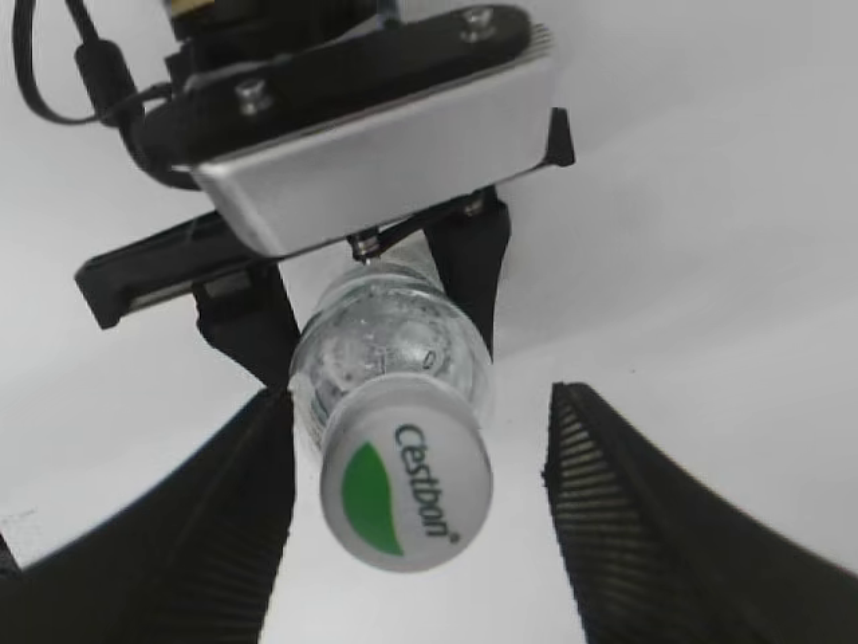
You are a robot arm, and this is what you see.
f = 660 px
The white cap — depth?
Answer: 0.11 m
